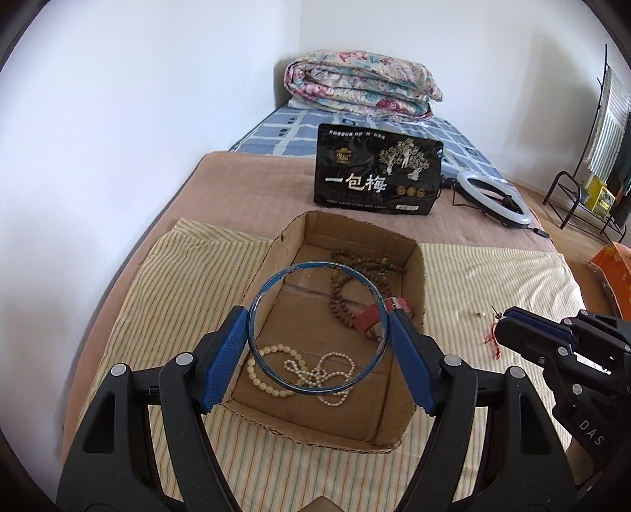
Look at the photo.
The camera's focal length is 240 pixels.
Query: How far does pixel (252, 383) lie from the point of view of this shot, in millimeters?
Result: ~216 millimeters
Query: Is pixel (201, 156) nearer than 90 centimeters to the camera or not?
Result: yes
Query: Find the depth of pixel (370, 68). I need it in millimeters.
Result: ~819 millimeters
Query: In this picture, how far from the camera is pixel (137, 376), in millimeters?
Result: ~61 millimeters
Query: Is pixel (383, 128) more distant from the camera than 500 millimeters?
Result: yes
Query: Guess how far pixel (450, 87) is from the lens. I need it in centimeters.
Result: ~116.2 centimeters
